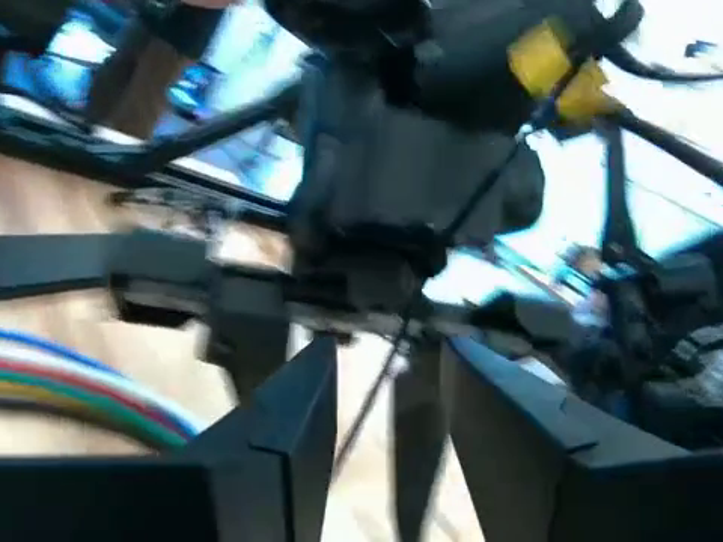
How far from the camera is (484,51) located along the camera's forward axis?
190 millimetres

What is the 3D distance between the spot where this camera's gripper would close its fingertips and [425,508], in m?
0.09

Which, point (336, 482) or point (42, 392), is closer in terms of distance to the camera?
point (42, 392)

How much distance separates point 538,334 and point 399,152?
97 millimetres

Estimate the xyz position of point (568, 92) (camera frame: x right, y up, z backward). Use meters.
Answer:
(0.083, 0.072, -0.197)

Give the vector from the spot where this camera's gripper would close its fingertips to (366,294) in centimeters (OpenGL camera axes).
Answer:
(-0.6, 1.1, -7.5)

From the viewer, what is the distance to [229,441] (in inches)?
2.36

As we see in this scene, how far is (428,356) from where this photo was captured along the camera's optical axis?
19.1 cm

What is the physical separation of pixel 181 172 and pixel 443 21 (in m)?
0.45

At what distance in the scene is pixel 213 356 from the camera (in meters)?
0.17

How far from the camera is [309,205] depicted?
0.18 m

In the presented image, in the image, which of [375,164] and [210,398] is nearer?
[375,164]

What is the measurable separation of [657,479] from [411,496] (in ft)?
0.48

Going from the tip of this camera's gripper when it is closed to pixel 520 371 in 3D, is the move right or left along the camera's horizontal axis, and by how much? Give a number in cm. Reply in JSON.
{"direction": "right", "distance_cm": 2.0}

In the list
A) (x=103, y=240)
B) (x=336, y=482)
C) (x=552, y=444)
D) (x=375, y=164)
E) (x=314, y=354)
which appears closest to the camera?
(x=552, y=444)

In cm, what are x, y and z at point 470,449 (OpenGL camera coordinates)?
(2.0, -3.2, -8.8)

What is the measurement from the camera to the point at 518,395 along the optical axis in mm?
75

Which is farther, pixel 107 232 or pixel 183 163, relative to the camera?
pixel 183 163

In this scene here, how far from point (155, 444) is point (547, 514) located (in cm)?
22.8

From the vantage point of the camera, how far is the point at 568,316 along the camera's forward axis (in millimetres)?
208

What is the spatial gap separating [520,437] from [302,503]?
0.105 ft

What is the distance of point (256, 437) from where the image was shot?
0.201 feet

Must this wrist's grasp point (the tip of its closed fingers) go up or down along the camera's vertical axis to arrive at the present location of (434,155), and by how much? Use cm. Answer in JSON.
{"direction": "up", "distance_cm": 5.6}

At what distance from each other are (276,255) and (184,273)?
0.41 meters

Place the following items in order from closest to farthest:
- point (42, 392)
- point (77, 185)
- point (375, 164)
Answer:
point (375, 164) < point (42, 392) < point (77, 185)

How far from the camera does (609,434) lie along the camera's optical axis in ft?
0.21

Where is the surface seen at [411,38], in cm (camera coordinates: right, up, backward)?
(2.1, 9.7, -20.4)
